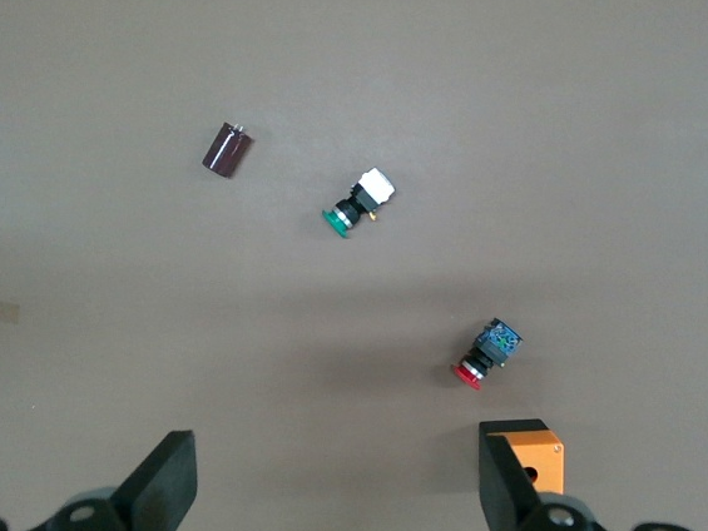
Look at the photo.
If a robot correctly reported which side of the dark purple cylinder near [229, 150] the green-capped button near [356, 206] is on, what did it report, right or left? Right.
Sorting the green-capped button near [356, 206] and the red-capped button near [486, 356] by pixel row counted from the top, smallest first, which ends up first in the list: the red-capped button near [486, 356] or the green-capped button near [356, 206]? The green-capped button.
If a cover slid in from the right edge of the image, would the dark purple cylinder near [229, 150] be hidden after or before the green-capped button near [356, 206]? After.
